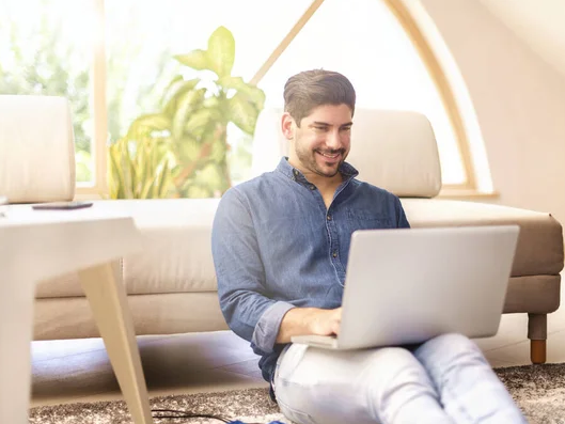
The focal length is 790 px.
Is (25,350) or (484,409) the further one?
(484,409)

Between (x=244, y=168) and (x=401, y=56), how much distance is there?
1528 millimetres

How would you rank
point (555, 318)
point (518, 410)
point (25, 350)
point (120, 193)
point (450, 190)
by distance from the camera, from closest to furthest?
point (25, 350) < point (518, 410) < point (555, 318) < point (120, 193) < point (450, 190)

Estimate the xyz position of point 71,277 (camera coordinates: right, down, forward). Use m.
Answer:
(-0.59, 0.18, 2.21)

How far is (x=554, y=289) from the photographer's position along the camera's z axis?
8.54ft

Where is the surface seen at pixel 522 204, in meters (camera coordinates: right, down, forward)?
(1.73, -0.05, 5.67)

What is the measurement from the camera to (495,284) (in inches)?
57.7

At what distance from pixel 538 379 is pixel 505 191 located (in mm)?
3437

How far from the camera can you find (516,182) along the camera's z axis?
5.63m

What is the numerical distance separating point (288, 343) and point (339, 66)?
4.12 metres

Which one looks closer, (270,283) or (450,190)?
(270,283)

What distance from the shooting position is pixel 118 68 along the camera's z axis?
194 inches

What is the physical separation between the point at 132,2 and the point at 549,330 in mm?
3218

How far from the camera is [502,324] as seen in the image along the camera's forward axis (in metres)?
3.33

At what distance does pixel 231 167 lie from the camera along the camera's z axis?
5.17m

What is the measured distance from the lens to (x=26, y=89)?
15.6 feet

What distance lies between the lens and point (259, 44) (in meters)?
5.20

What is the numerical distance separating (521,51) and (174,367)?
13.3 feet

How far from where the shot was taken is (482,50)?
5543 millimetres

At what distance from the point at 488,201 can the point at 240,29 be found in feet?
6.91

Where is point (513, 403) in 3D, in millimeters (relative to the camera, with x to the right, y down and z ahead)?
(380, 315, 1297)

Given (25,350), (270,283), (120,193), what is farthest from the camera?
(120,193)

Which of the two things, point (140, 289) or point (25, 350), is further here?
point (140, 289)
